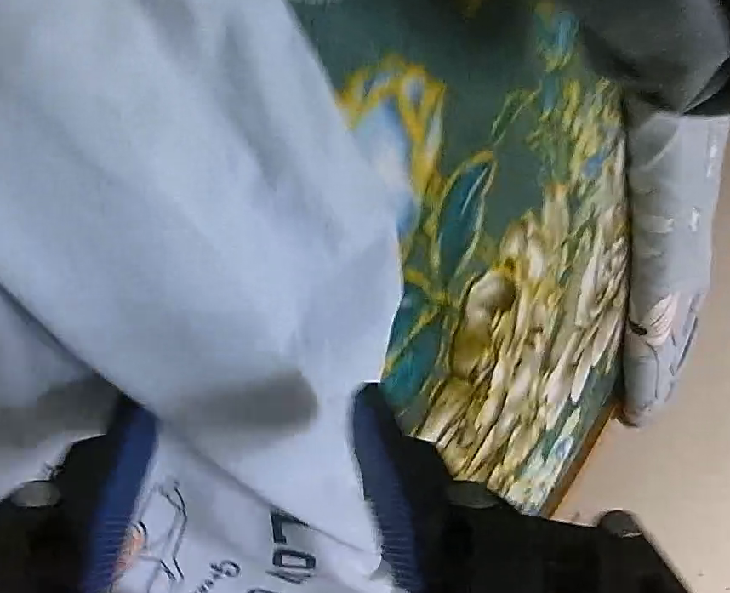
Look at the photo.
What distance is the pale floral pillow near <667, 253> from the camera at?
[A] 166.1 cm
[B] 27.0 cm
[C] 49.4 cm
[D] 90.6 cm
C
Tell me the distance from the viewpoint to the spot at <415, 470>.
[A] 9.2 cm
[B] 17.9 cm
A
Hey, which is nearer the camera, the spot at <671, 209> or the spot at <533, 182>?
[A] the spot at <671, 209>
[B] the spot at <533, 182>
B
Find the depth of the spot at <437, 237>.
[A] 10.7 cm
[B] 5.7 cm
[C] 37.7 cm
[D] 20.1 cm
D
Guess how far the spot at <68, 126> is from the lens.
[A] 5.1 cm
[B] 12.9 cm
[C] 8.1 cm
C
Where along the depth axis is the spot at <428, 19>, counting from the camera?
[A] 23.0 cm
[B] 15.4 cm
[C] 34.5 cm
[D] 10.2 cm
B
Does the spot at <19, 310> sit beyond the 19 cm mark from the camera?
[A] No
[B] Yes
A
